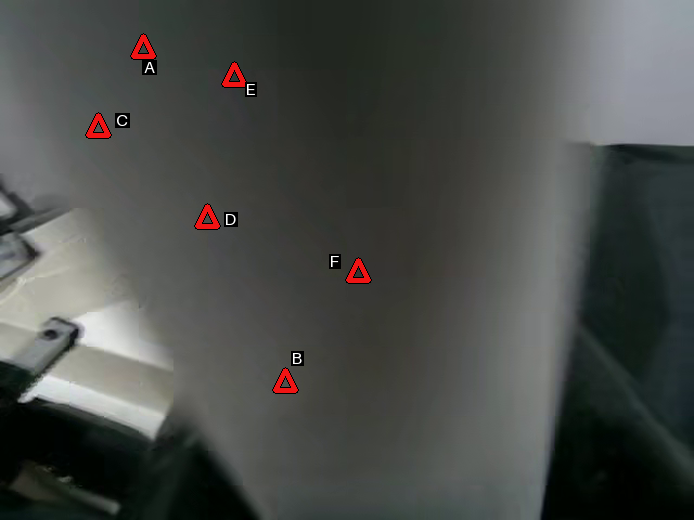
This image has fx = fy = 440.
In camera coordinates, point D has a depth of 0.05 m.
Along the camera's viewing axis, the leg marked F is 0.05 m out.
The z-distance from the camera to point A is 0.05 m.
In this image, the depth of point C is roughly 0.05 m.
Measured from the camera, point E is 0.05 m away.
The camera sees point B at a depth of 0.06 m.
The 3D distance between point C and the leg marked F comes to 0.04 m.
